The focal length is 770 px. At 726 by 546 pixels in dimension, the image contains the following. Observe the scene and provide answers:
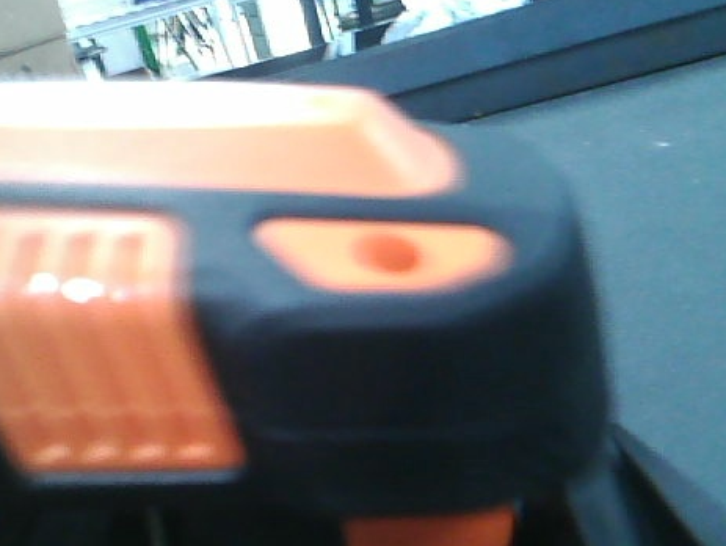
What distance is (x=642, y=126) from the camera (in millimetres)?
575

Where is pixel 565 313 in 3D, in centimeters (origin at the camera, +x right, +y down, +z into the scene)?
(1.6, 0.3, 6.1)

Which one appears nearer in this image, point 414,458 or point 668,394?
point 414,458

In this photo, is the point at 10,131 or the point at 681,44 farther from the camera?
the point at 681,44

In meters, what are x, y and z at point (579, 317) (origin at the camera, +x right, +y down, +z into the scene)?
(0.017, 0.004, 0.063)

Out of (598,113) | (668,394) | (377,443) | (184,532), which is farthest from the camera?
(598,113)

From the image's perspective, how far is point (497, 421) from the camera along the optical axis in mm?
61

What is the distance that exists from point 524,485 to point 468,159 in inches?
1.17

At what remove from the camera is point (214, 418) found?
6.1cm

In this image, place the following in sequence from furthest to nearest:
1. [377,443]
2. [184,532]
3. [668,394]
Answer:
[668,394]
[184,532]
[377,443]

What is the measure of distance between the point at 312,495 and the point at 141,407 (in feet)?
0.05

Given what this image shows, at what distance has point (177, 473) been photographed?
63mm

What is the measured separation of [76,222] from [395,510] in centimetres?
3.4

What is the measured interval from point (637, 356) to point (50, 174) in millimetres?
304

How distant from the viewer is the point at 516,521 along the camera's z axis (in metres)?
0.10

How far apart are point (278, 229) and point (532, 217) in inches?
0.82

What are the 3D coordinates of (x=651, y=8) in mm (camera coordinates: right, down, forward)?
(240, -221, 664)

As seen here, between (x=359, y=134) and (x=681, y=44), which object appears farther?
(x=681, y=44)

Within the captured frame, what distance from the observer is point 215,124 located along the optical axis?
0.07 meters

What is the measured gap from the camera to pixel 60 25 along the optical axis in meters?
0.93

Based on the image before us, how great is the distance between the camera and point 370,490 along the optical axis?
0.203ft

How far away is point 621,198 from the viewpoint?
474mm

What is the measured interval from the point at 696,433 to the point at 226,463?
25.8 cm
